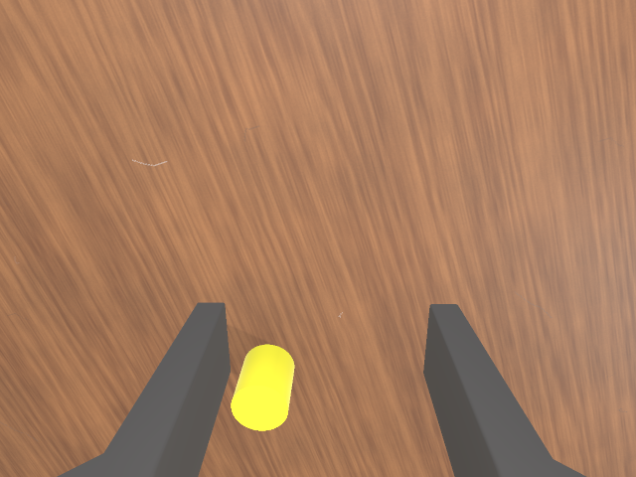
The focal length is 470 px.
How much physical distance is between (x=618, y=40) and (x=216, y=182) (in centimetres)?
20.2

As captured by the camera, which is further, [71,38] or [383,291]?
[383,291]

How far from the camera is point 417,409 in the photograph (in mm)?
297

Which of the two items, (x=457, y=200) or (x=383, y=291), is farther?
(x=383, y=291)

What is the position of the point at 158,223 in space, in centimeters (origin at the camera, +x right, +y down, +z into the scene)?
(-8.8, -0.8, 25.6)

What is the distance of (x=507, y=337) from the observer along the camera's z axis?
0.27 m

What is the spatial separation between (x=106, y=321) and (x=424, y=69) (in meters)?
0.23

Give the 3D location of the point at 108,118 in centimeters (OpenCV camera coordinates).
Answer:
(-10.6, -6.0, 23.6)

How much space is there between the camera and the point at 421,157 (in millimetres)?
236

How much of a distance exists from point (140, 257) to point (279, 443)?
0.15 meters

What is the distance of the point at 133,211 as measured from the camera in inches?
10.01

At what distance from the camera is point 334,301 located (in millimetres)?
270

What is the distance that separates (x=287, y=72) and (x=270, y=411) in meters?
0.18

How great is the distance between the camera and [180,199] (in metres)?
0.25

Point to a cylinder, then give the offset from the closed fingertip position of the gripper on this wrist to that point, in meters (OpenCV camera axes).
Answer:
[263,388], offset (-0.031, 0.058, 0.148)

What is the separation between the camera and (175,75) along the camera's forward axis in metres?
0.23

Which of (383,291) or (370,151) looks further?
(383,291)

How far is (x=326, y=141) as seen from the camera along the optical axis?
23.5 centimetres
